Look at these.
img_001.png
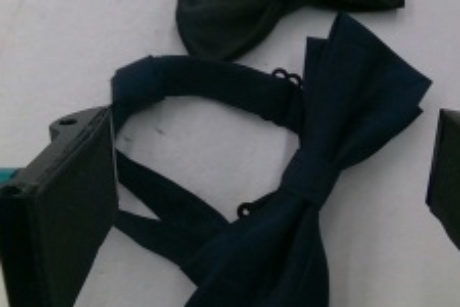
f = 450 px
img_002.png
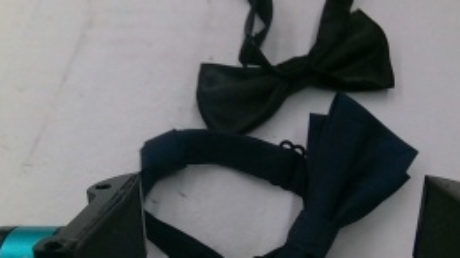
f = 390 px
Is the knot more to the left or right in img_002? right
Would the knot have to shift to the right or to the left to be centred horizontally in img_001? left
